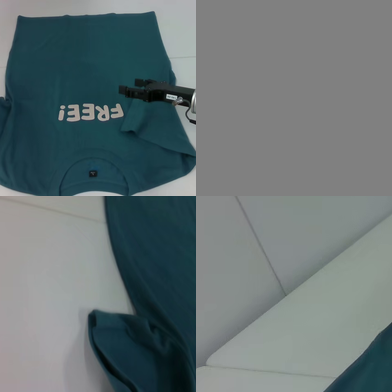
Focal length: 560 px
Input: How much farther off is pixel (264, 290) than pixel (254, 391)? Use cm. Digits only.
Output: 29.4
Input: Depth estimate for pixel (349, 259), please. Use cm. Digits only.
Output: 101.1
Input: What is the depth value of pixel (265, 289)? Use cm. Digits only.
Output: 98.9
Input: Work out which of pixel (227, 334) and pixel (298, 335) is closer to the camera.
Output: pixel (298, 335)
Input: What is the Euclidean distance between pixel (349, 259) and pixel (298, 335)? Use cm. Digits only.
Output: 26.7
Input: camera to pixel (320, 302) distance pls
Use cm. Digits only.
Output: 87.4
